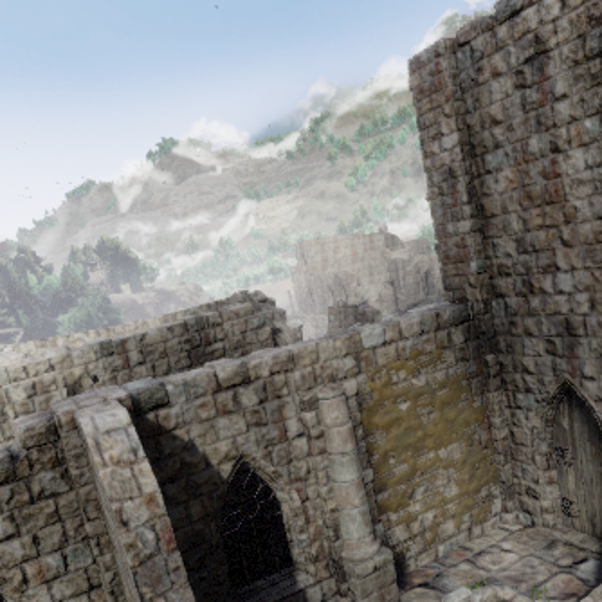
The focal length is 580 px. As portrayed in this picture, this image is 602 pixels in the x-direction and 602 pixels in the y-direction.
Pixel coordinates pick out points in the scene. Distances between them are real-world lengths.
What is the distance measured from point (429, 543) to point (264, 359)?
6452 millimetres

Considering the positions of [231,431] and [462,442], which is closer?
[231,431]

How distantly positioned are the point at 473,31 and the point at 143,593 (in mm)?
12874

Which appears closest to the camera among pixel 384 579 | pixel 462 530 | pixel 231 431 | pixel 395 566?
pixel 231 431

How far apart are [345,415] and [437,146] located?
7029mm

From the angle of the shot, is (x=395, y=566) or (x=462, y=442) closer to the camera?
(x=395, y=566)

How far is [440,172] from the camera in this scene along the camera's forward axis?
14.6 m

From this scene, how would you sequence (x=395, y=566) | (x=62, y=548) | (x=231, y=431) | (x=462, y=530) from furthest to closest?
(x=462, y=530) > (x=395, y=566) > (x=231, y=431) > (x=62, y=548)

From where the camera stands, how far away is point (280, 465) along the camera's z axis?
11699 millimetres

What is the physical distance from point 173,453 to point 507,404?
860cm

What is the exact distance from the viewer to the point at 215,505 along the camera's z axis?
10969 mm

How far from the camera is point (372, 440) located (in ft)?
42.1

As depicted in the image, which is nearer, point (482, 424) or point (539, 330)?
point (539, 330)

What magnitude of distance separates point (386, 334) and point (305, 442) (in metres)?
3.11

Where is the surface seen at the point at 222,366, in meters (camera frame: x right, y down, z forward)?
(-1.54, 1.35, 11.18)

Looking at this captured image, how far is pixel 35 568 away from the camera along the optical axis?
9368 mm

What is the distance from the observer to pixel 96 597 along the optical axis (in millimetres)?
9812

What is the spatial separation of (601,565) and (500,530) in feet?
8.91

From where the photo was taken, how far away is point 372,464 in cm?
1278

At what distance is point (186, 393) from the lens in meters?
10.8

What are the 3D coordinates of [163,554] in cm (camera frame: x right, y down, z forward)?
(-196, 362, 776)

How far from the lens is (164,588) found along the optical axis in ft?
24.9

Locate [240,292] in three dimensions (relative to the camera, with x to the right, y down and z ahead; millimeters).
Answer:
(-2646, -181, 25387)
